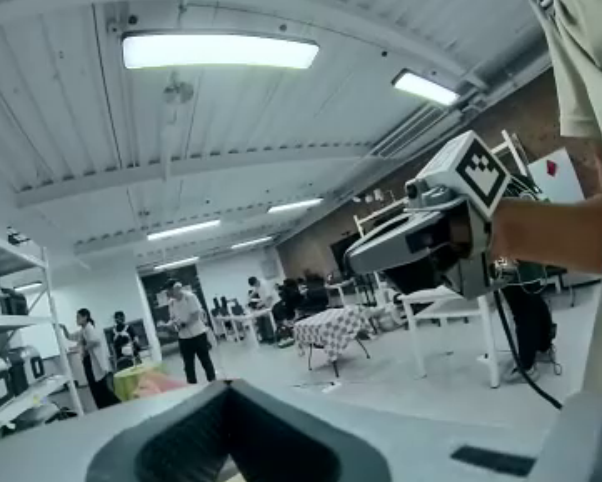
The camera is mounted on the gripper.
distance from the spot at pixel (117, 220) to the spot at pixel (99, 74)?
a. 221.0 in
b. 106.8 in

b. 106.8 in

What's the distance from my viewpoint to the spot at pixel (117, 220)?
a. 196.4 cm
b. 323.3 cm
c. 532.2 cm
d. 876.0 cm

b. 323.3 cm

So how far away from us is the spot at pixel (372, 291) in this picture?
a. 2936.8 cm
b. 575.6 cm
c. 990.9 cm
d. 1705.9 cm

b. 575.6 cm

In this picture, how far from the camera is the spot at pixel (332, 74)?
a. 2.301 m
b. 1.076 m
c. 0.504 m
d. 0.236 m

a. 2.301 m

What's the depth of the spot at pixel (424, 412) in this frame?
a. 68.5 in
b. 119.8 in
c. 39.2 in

a. 68.5 in

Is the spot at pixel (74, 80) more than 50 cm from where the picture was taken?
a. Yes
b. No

a. Yes

